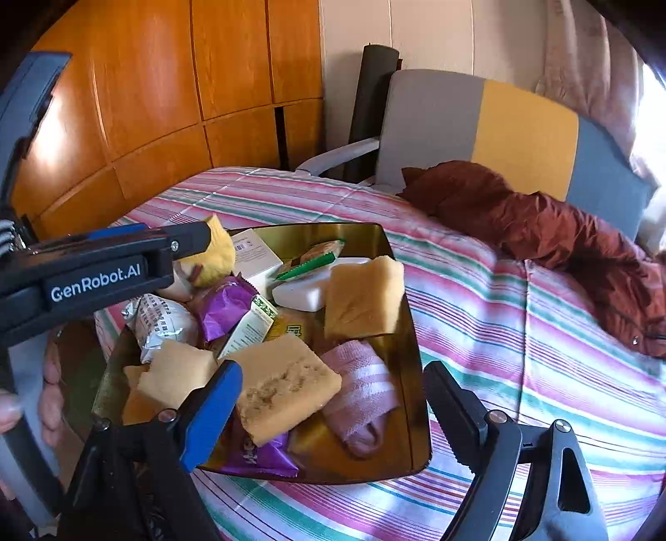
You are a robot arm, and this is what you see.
distance the striped bed seen at (520,316) to the spot at pixel (409,177): 50.8 cm
the striped bed seen at (520,316) vs the spot at pixel (505,384) depth delta: 5.6 cm
measured depth of the chair seen at (479,133): 65.7 cm
the spot at pixel (321,297) camera depth: 21.9 cm
